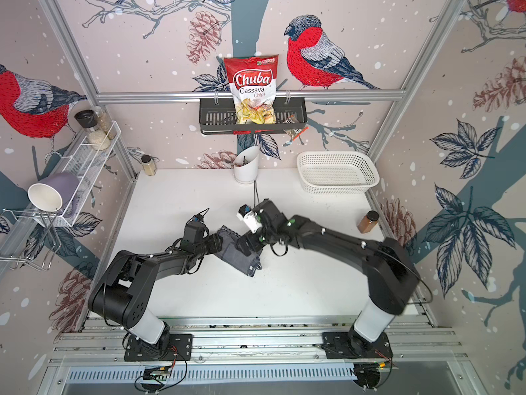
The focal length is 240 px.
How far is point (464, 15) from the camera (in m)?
0.72
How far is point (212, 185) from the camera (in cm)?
126.2
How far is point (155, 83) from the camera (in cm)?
92.3
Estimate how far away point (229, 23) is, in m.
0.80
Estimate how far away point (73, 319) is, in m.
0.84
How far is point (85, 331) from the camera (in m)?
0.81
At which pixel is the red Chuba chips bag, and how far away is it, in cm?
(253, 81), 82.0 cm
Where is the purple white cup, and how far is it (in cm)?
(49, 194), 61.9 cm
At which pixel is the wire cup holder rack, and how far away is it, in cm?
(23, 237), 60.1 cm
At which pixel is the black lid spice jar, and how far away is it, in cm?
(88, 119), 79.1 cm
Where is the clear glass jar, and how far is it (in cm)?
(105, 123), 86.9 cm
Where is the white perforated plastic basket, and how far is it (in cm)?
(321, 172), 123.1 cm
